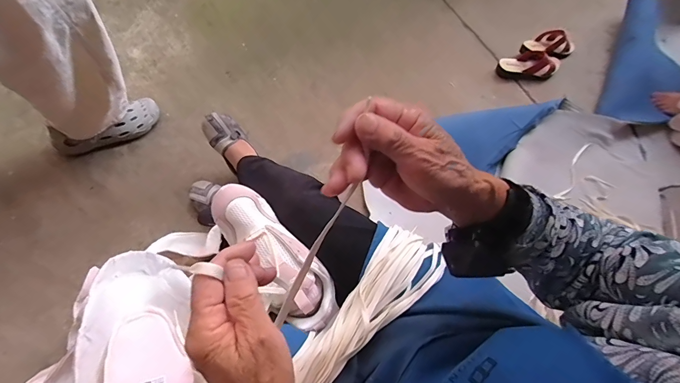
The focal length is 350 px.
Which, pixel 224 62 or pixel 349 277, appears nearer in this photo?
pixel 349 277

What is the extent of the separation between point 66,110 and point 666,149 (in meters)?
1.730

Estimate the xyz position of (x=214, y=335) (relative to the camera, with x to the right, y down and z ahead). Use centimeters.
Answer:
(-7.9, 9.1, 22.0)

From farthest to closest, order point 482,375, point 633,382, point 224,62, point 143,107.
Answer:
point 224,62, point 143,107, point 482,375, point 633,382

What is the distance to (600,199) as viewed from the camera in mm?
1004

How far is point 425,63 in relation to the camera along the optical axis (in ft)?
4.713

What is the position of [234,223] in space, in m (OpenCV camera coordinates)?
(-0.152, 0.045, 0.499)

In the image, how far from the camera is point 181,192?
0.934m

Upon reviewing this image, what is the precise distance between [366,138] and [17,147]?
1.190m

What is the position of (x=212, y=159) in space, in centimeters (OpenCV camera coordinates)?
(-36.1, -9.0, 98.4)

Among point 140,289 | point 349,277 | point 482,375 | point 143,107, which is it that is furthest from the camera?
point 143,107

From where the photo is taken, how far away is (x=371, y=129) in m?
0.240

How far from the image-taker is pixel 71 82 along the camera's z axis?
753mm

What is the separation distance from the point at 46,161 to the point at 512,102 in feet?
4.704

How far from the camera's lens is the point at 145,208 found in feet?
2.984

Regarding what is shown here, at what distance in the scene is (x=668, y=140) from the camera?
1132mm

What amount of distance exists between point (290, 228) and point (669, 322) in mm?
433

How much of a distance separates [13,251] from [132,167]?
0.325 m

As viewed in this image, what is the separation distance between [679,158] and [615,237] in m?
1.169

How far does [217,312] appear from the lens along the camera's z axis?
0.751ft

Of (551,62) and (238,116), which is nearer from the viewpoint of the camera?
(238,116)

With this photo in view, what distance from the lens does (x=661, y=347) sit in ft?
0.793

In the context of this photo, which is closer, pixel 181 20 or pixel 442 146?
pixel 442 146
